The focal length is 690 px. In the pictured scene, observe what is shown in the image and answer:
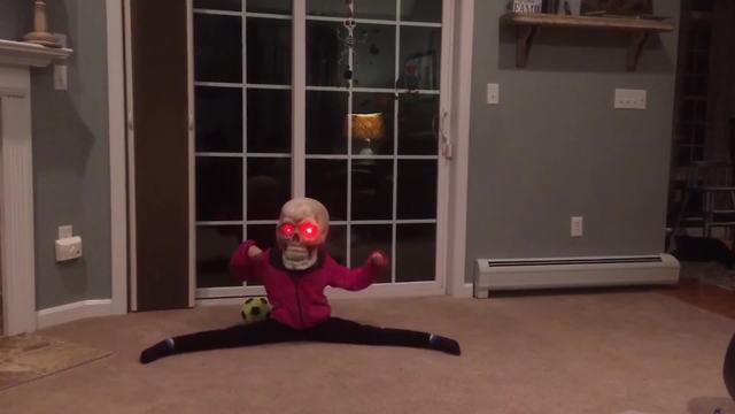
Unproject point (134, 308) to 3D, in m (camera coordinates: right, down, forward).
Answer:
(-1.14, 0.50, 3.42)

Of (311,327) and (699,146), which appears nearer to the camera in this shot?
(311,327)

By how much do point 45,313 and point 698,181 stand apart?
538cm

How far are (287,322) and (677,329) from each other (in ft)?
6.09

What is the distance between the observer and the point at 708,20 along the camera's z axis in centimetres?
696

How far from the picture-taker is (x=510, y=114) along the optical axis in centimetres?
390

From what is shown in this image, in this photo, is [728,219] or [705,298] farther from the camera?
[728,219]

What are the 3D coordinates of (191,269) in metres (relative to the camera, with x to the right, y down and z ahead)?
(-0.88, 0.31, 3.46)

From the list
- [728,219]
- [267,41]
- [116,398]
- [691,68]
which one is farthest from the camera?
[691,68]

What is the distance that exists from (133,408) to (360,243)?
1.88 m

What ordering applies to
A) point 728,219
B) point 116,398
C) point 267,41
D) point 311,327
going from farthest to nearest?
point 728,219
point 267,41
point 311,327
point 116,398

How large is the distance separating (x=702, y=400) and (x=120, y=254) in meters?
2.59

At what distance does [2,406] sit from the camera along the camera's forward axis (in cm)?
223

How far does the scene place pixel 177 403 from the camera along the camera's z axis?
231 cm

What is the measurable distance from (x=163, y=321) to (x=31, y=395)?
950 millimetres

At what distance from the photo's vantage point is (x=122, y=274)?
3385 millimetres

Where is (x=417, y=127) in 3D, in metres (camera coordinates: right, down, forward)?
(0.28, -0.45, 3.93)

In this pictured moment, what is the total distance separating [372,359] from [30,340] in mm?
1442

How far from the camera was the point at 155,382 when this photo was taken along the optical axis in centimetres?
249

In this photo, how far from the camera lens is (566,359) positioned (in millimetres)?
2840

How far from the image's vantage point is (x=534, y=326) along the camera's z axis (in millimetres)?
3326

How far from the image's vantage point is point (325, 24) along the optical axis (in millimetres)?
3721
